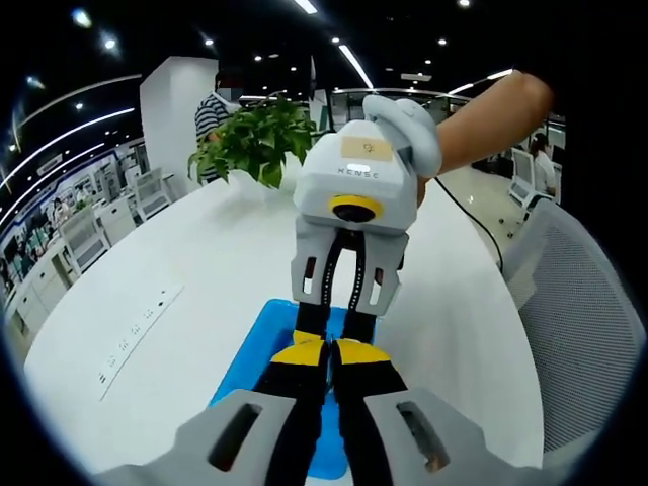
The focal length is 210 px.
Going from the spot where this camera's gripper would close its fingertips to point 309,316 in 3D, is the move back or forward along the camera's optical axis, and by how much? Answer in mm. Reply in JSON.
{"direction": "forward", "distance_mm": 34}

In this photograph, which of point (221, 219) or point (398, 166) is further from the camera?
point (221, 219)

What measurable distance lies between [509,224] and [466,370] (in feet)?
9.116

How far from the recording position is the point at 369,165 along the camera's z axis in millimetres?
92

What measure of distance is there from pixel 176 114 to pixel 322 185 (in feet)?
10.922

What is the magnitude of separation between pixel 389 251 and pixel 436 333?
16.1 cm

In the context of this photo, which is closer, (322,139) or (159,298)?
(322,139)

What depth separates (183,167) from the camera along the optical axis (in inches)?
89.81

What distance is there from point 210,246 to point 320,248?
1.318 feet

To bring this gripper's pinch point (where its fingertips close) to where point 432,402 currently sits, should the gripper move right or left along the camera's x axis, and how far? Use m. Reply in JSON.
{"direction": "right", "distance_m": 0.029}

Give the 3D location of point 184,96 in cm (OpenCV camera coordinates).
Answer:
(-202.2, -208.0, 194.4)

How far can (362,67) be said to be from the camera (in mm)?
3789

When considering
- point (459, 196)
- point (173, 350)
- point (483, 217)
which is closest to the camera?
point (173, 350)

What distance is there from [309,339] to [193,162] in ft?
1.922

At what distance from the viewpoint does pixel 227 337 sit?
244 mm

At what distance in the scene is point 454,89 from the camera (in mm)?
3898

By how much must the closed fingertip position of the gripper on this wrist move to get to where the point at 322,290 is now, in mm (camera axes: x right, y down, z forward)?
(-8, -25, 38)

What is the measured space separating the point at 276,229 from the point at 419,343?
0.389 metres

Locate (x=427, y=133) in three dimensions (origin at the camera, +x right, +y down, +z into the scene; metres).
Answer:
(0.052, -0.059, 0.093)

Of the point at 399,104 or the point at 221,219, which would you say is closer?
the point at 399,104

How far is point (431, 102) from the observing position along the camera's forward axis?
4271 mm

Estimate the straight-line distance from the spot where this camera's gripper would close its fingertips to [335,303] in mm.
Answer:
178

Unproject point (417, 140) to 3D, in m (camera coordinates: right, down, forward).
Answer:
(0.046, -0.054, 0.095)

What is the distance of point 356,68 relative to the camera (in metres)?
3.796

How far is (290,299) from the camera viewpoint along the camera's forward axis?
303 millimetres

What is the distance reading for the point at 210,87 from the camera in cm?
225.2

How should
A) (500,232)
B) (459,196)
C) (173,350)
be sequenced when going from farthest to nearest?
(459,196) → (500,232) → (173,350)
